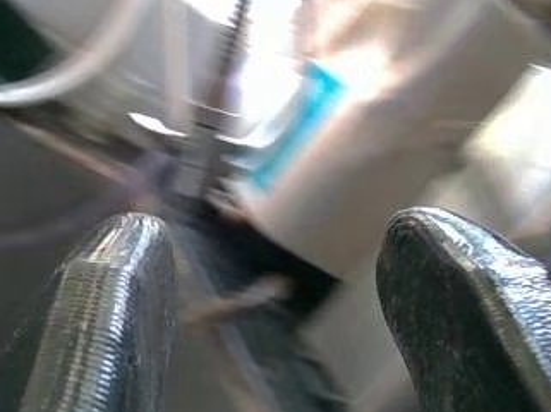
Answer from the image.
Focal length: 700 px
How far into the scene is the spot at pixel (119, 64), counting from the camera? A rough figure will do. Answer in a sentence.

As far as I can tell, the spot at pixel (119, 64) is 509 mm from the camera.

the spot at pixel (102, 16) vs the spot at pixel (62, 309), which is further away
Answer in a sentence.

Out of the spot at pixel (102, 16) and the spot at pixel (62, 309), the one further from the camera is the spot at pixel (102, 16).

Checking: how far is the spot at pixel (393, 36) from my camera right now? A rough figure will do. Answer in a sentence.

The distance from the camera to the spot at pixel (393, 36) comes out to 470 mm.

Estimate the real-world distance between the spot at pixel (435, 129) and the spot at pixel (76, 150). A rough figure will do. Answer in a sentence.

The real-world distance between the spot at pixel (435, 129) and the spot at pixel (76, 150) is approximately 251 mm.

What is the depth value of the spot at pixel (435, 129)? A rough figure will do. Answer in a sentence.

From the lens, the spot at pixel (435, 129) is about 466 mm away.

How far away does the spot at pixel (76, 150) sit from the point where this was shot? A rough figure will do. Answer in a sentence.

The camera sees the spot at pixel (76, 150) at a depth of 480 mm.

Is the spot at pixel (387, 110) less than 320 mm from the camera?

No.

